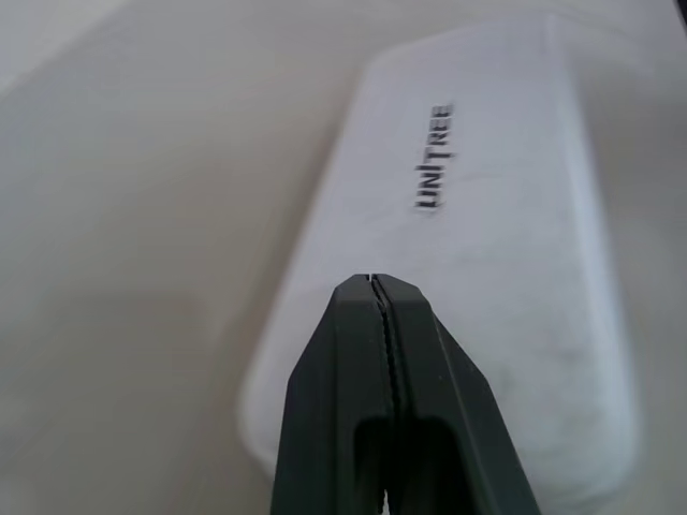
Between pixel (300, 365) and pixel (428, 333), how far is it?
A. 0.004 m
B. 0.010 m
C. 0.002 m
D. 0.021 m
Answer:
D
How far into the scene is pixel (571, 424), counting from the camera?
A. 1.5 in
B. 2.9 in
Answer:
B
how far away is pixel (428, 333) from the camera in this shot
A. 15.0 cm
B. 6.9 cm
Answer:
B
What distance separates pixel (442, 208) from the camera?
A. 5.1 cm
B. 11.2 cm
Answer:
B
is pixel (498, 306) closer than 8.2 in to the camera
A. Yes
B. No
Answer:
A
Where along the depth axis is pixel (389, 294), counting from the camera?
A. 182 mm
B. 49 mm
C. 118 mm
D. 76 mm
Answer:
D
